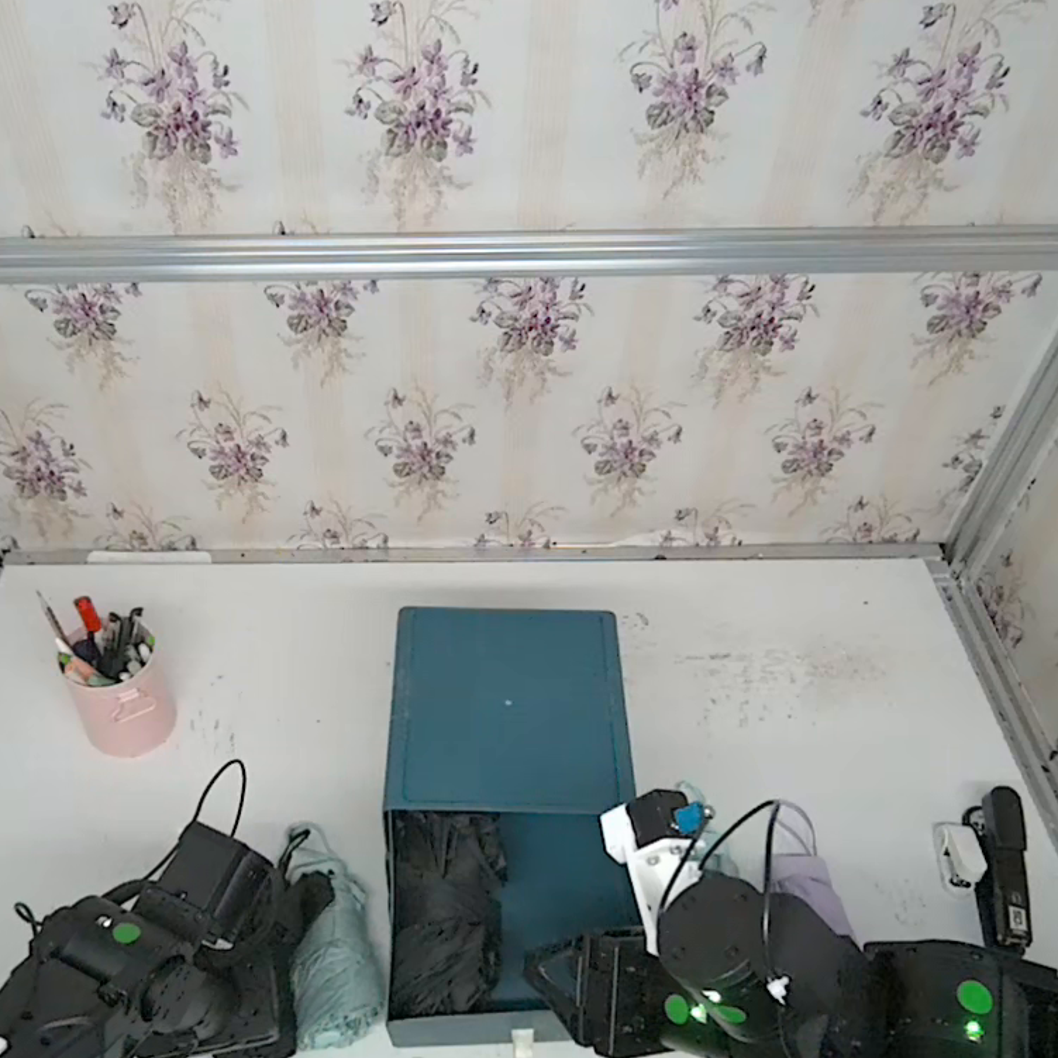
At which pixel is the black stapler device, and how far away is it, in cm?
(985, 854), 93.9 cm
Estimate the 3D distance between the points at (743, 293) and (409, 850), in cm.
66.3
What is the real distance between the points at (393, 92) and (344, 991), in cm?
76.1
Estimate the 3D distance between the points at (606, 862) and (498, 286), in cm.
64.1
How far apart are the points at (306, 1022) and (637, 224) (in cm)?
77.9
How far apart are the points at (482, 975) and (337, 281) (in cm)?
68.4
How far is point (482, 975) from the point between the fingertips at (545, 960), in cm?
6.0
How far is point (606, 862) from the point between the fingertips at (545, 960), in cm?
9.1
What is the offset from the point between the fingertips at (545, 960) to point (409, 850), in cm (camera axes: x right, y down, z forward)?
-9.1, -5.4, 8.9
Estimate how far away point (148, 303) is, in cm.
102.6
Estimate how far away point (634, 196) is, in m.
0.951
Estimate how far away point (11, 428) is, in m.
1.135
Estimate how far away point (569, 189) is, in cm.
95.2
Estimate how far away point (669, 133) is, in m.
0.920
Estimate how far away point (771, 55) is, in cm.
86.9
